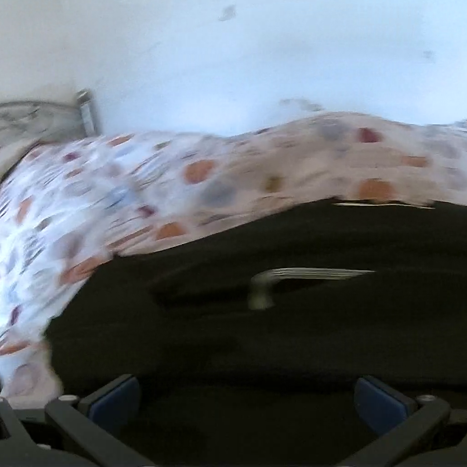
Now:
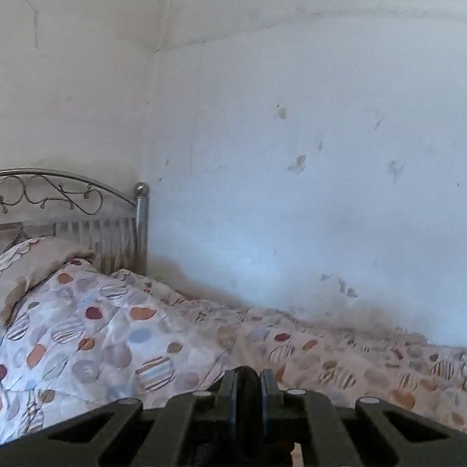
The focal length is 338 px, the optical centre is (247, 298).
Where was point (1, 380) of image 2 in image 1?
out of view
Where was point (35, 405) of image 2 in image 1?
[33, 241]
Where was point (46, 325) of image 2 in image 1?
[27, 186]
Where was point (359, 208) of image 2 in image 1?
[298, 32]
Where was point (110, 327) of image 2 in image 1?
[93, 157]
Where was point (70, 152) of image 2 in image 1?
[6, 84]
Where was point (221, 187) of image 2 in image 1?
[161, 61]
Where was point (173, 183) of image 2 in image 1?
[112, 77]
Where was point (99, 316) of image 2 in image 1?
[78, 156]
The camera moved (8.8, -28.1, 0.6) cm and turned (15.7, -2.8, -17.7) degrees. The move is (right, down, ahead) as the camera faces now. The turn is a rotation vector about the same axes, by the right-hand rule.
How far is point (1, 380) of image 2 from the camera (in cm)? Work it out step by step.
In image 1: out of view, so can't triangulate
Estimated depth: about 63.2 cm
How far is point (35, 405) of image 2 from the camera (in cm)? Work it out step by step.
In image 1: (33, 241)
Lens distortion: too large to triangulate
Estimated depth: about 54.1 cm
